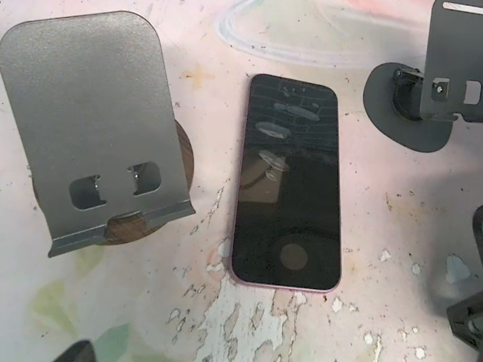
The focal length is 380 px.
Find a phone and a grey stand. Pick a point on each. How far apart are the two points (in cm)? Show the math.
Phone: at (285, 249), depth ≈ 24.6 cm
Grey stand: at (83, 67), depth ≈ 18.0 cm
Offset in the image plane ≈ 13.6 cm
Depth offset = 24.6 - 18.0 = 6.6 cm
Straight-line distance = sqrt(offset in the image plane^2 + depth offset^2) = sqrt(13.6^2 + 6.6^2) = 15.1 cm
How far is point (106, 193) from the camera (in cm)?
19.7
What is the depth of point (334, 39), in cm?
35.7
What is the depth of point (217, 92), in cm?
30.0
